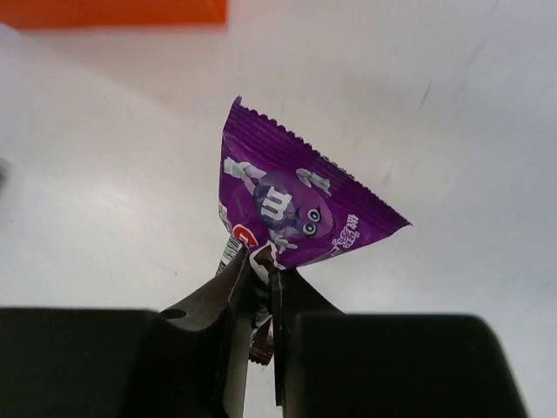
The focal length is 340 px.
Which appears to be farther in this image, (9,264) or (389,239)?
(9,264)

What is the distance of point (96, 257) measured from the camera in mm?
320

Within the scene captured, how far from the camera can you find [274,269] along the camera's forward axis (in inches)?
4.54

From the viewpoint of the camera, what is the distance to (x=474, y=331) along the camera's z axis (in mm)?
33

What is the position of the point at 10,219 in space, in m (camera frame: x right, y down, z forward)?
(-0.267, 0.006, 0.336)

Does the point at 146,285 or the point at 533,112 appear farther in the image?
the point at 146,285

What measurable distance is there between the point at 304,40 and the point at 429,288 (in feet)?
0.696

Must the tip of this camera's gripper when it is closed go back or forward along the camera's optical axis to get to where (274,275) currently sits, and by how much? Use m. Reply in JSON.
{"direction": "back", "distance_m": 0.038}

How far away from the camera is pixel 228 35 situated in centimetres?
26.8

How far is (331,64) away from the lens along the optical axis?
0.837 feet

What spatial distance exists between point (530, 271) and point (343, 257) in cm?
13.4

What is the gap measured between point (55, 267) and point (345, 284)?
0.280 metres

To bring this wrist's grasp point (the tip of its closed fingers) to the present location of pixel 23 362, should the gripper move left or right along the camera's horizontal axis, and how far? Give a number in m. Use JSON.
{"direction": "left", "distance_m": 0.017}

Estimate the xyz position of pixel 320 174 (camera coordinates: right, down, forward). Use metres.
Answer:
(0.013, -0.012, 0.105)

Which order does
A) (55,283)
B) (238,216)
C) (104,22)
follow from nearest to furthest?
(238,216) < (104,22) < (55,283)

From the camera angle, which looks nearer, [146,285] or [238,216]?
[238,216]

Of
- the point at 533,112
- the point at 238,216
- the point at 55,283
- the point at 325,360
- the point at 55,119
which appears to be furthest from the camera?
the point at 55,283

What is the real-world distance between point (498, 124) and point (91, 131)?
0.330 meters

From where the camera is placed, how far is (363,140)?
257 millimetres

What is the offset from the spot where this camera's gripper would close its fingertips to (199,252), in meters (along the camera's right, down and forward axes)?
(-0.063, 0.016, 0.148)

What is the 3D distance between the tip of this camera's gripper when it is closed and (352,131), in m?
0.148

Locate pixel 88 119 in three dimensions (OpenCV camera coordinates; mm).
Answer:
(-171, -85, 304)

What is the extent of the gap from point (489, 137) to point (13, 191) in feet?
1.381

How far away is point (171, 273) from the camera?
12.04 inches

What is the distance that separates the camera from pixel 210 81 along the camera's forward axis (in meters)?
0.276

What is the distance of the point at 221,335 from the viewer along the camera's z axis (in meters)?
0.074

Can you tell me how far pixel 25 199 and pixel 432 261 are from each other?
375 millimetres
